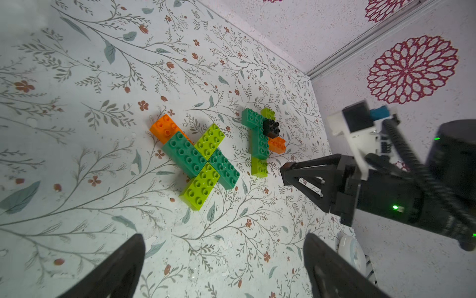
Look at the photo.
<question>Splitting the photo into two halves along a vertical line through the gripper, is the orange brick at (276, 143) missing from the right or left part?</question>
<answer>left</answer>
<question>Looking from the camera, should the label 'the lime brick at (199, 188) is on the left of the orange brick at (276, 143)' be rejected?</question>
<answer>no</answer>
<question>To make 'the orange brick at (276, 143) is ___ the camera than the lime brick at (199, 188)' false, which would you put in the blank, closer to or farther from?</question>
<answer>closer to</answer>
